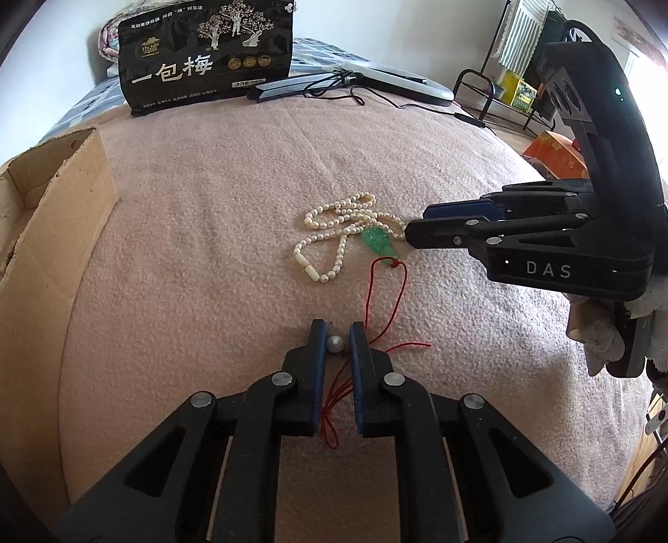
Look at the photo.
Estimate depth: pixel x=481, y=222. 4.7 in
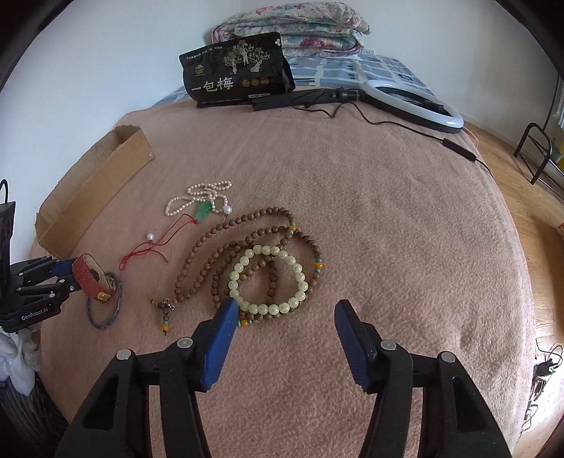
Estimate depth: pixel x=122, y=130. 12.2 in
